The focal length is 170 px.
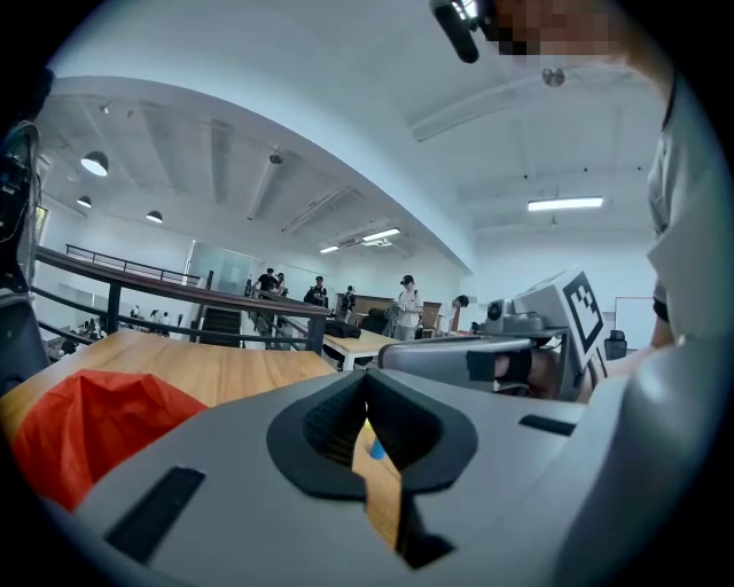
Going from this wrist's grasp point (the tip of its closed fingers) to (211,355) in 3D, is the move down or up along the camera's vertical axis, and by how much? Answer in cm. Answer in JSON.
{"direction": "down", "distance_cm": 21.9}

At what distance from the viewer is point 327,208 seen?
4.14m

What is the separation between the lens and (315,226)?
5.20 m

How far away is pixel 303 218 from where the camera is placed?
4.52 metres

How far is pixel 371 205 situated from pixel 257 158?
8.596ft

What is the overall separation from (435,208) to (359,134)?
142.9 cm

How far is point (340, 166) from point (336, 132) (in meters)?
0.30

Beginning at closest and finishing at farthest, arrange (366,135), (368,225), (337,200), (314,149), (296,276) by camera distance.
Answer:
1. (314,149)
2. (366,135)
3. (337,200)
4. (368,225)
5. (296,276)

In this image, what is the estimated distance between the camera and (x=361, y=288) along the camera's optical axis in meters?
5.34

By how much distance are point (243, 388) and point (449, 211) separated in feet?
10.41

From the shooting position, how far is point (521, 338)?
0.10 metres

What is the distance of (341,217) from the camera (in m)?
4.48

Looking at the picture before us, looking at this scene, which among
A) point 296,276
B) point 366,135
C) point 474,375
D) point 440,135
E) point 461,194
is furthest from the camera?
point 296,276

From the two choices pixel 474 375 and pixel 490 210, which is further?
pixel 490 210

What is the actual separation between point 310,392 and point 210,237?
614.0 centimetres

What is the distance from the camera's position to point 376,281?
5.31 metres

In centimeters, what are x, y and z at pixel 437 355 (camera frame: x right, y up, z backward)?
(4.6, -4.3, -9.9)

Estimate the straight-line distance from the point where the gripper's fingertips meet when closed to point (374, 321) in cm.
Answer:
240.5

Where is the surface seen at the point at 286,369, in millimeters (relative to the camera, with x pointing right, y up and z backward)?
(-319, -336, -633)

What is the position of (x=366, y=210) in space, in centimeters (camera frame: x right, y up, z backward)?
(5.8, 189.8, -400.0)

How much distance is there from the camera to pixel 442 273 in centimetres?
427.5

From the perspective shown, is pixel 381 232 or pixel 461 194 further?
pixel 381 232

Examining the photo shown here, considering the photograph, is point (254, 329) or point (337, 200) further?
point (337, 200)

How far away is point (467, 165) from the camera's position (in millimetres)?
2152

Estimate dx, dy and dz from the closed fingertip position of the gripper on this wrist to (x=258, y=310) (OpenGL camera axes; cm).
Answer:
(-61.2, -7.4, -78.7)

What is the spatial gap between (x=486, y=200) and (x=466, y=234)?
795 mm

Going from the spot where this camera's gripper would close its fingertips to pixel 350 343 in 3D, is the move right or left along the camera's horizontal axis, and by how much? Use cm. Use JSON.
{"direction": "left", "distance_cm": 11.9}
